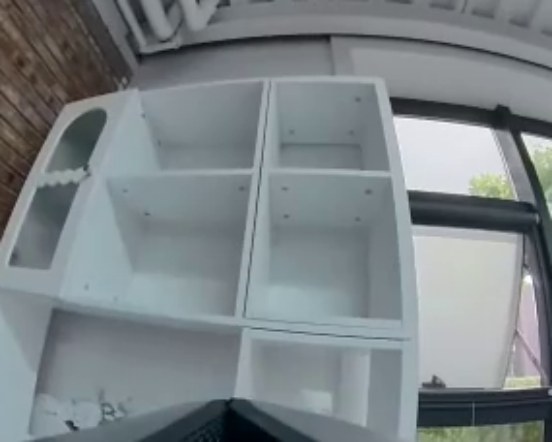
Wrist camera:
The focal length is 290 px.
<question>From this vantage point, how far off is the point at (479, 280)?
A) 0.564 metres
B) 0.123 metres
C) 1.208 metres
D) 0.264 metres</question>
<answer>C) 1.208 metres</answer>
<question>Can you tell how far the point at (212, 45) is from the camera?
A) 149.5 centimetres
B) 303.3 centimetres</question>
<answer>A) 149.5 centimetres</answer>
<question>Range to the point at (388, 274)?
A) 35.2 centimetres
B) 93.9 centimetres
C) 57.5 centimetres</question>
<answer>C) 57.5 centimetres</answer>
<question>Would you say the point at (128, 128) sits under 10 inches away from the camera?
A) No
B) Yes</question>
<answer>A) No</answer>
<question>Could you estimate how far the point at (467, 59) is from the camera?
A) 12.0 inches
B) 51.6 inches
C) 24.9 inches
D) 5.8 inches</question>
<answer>B) 51.6 inches</answer>
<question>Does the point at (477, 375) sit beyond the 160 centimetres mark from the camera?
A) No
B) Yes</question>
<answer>A) No</answer>
